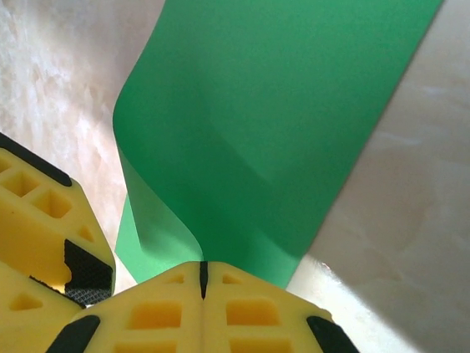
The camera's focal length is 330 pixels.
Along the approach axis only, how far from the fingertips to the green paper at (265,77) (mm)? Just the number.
37
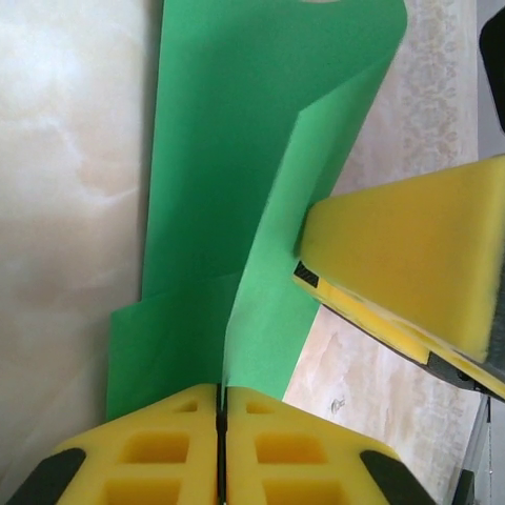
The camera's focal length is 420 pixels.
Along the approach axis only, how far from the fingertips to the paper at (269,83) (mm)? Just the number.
34
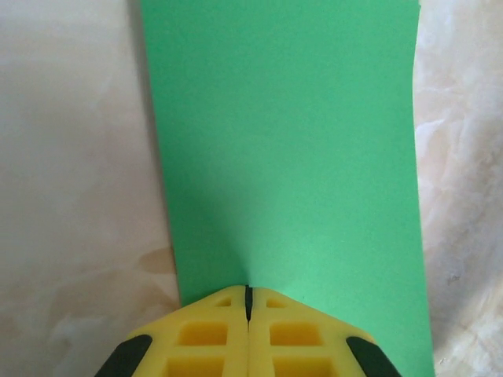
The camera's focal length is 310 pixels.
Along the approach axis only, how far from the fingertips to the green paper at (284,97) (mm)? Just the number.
16
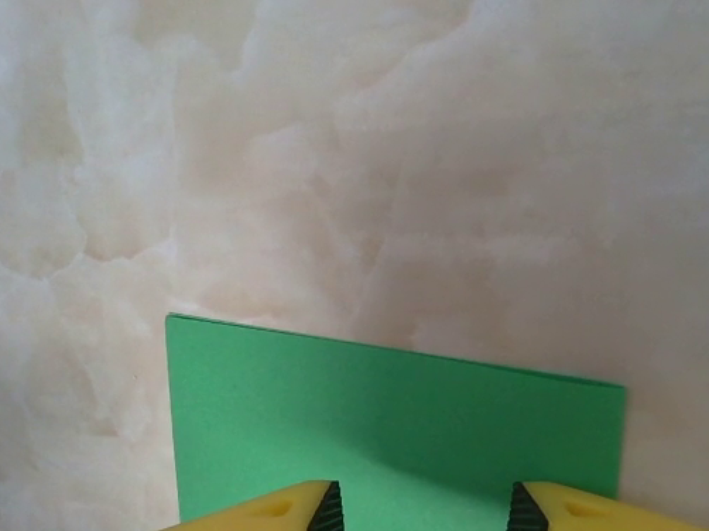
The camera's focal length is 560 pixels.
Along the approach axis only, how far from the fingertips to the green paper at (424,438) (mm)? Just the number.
9
